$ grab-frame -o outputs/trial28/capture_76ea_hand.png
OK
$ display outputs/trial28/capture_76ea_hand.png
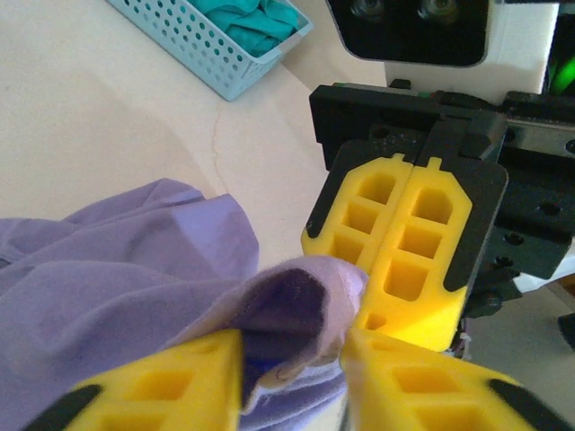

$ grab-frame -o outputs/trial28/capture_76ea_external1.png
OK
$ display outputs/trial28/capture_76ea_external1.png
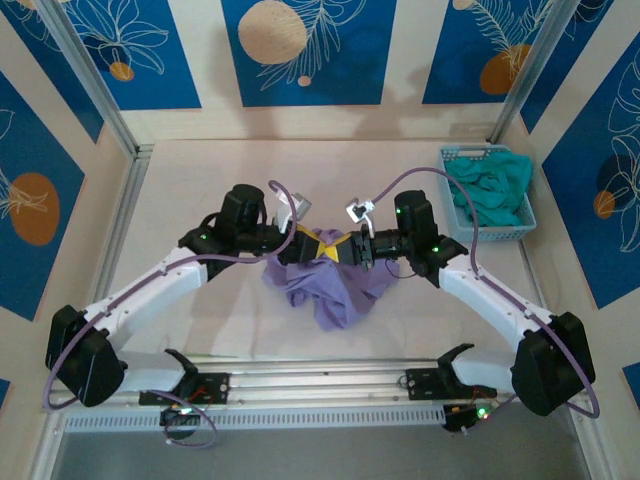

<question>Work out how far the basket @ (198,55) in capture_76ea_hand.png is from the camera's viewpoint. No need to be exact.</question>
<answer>~46 cm.</answer>
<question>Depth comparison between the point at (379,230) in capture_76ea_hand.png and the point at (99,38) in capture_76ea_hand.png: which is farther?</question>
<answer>The point at (99,38) in capture_76ea_hand.png.</answer>
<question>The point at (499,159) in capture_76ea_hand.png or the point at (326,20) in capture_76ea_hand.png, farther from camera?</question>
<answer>The point at (326,20) in capture_76ea_hand.png.</answer>
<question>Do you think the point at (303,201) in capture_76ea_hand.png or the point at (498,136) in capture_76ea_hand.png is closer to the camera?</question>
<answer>The point at (498,136) in capture_76ea_hand.png.</answer>
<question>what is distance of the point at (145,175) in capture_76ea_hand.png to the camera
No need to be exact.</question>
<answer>~37 cm.</answer>
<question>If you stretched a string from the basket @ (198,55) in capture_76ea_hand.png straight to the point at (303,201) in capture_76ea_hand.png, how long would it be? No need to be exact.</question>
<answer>~24 cm.</answer>
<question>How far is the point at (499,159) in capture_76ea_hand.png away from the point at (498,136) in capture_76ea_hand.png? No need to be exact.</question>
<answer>~2 cm.</answer>
